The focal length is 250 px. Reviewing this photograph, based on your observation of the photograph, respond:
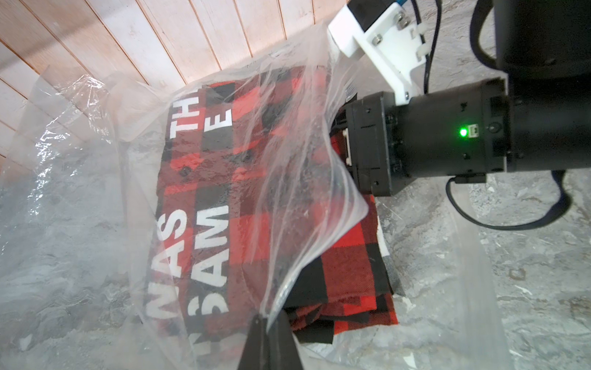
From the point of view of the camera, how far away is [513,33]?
4.49 inches

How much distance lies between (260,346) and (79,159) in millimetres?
552

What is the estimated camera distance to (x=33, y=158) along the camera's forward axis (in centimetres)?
44.1

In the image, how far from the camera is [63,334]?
0.29 m

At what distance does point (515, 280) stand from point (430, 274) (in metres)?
0.07

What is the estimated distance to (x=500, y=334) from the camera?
242 mm

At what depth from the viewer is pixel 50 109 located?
406mm

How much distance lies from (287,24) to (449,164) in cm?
43.8

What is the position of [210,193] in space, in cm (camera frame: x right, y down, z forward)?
(-9.5, 0.9, 26.0)

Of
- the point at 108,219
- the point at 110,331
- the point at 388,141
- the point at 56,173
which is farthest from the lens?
the point at 56,173

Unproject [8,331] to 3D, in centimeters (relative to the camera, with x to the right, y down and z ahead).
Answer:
(-41.4, 19.7, 31.0)

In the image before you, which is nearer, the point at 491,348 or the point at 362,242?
the point at 362,242

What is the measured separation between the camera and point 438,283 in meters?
0.26

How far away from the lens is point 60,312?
30.9 centimetres

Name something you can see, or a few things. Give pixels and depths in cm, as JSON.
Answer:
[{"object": "slick bag", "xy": [77, 188], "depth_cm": 40.2}, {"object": "shirt", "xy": [346, 260], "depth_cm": 20.2}]

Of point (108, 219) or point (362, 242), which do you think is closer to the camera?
point (362, 242)

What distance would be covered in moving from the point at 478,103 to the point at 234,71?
0.43 meters

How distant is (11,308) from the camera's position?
0.32m
